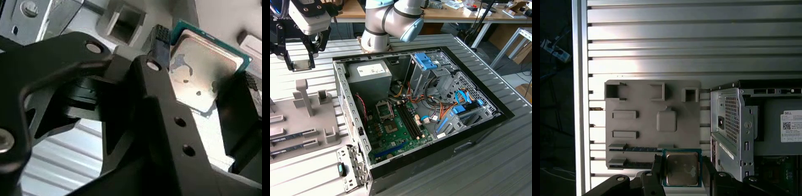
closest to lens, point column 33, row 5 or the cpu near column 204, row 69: the cpu near column 204, row 69
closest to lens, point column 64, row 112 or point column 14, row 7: point column 64, row 112
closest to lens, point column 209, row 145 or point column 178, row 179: point column 178, row 179
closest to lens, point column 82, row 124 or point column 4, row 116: point column 4, row 116
